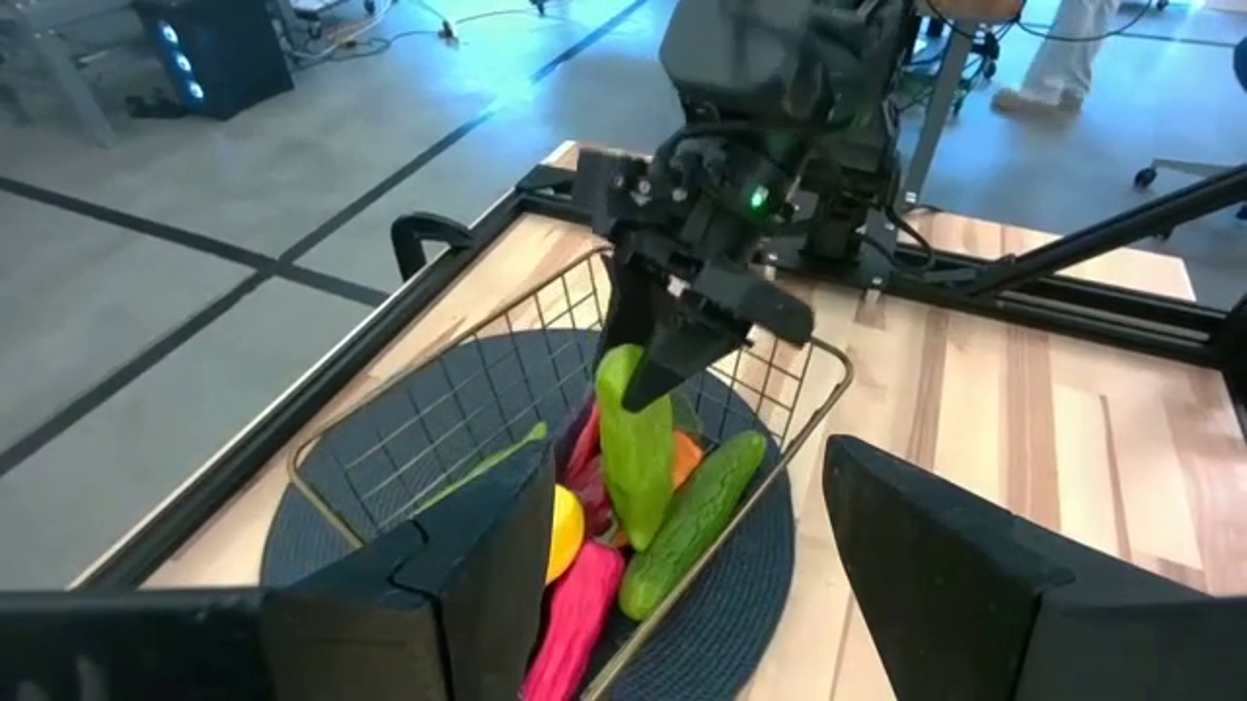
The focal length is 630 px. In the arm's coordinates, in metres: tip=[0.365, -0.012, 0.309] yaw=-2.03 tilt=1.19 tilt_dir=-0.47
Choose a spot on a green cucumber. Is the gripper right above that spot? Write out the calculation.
Green cucumber: at (638, 435)
Where the gripper would land: below the image
Error right in the image ≈ 0.000 m
Error up in the image ≈ 0.183 m
Image right, in the arm's axes = (cos(yaw), sin(yaw)) = (cos(-2.03), sin(-2.03)) = (-0.443, -0.896)
Image up, in the arm's axes = (-sin(yaw), cos(yaw)) = (0.896, -0.443)
Move = error right × image right + error up × image up = 0.000 × (-0.443, -0.896) + 0.183 × (0.896, -0.443) = (0.164, -0.081) m
Goal = tip + move = (0.365, -0.012) + (0.164, -0.081) = (0.529, -0.093) m
Distance to move = √(0.164² + (-0.081)²) = 0.183 m
Lined up (within 0.02 m)? 0.183 ≥ 0.02, so no
